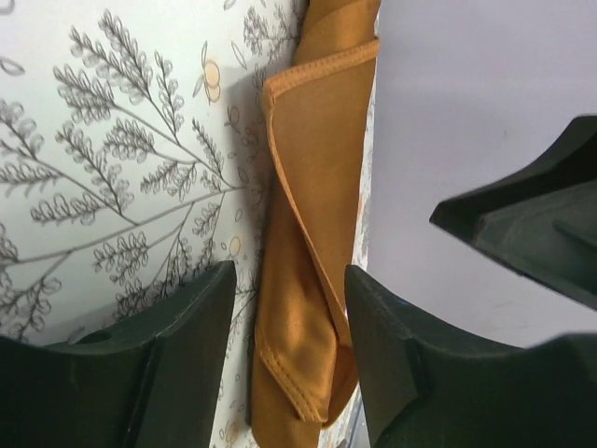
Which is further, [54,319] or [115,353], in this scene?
[54,319]

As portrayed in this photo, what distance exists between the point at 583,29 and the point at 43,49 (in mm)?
498

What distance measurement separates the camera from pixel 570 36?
15.11 inches

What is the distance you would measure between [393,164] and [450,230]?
13.10 inches

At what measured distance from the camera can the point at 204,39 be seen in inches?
4.82

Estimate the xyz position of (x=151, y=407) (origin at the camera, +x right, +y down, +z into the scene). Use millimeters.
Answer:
(-25, 32, 65)

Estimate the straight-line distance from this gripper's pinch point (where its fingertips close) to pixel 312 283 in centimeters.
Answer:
3.2

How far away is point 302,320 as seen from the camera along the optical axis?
0.580 feet

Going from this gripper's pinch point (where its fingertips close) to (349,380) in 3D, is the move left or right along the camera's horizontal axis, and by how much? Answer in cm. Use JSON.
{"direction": "right", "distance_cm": 3.2}

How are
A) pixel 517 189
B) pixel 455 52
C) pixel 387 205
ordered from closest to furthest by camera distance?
pixel 517 189, pixel 455 52, pixel 387 205

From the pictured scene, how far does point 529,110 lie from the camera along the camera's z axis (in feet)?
1.386

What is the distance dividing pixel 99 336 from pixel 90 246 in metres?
0.025

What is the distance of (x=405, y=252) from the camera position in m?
0.546

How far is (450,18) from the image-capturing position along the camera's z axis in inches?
16.28

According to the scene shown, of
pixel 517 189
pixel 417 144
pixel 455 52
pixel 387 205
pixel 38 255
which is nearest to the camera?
pixel 38 255

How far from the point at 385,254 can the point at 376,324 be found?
480mm

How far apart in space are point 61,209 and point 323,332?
0.430ft

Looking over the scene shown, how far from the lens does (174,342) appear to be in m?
0.077

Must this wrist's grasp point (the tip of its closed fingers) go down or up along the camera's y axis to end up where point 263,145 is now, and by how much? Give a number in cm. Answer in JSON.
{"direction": "up", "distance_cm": 5.7}

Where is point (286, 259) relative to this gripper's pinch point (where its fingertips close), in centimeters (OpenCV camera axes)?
(-0.1, -0.3, 2.4)

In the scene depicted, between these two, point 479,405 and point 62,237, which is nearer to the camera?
point 479,405

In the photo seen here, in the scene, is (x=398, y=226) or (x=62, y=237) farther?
(x=398, y=226)

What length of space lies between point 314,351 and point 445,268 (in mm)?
419

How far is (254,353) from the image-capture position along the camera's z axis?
0.182m

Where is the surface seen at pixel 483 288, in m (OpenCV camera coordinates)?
(0.280, 0.089, 0.529)

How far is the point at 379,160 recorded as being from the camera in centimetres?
50.2

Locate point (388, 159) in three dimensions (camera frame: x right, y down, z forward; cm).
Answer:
(13.2, -9.3, 49.8)
